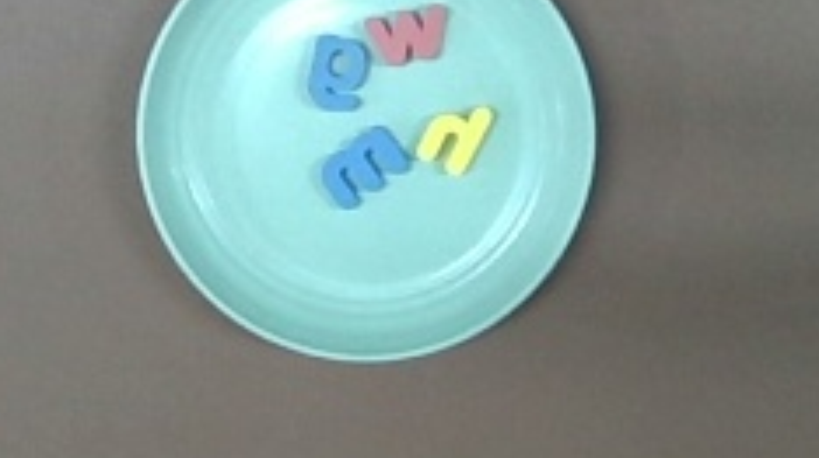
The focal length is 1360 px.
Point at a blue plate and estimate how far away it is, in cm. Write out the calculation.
Position in the image: (362, 92)
Edges: (138, 136), (593, 136)
Size in the image = 593 - 138 = 455 px
Physical size ≈ 19.9 cm
Depth = focal length * physical size / size in the image = 1360 * 19.9 / 455 = 59.5 cm
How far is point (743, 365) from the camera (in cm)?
62.0
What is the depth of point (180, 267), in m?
0.62
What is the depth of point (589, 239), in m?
0.62
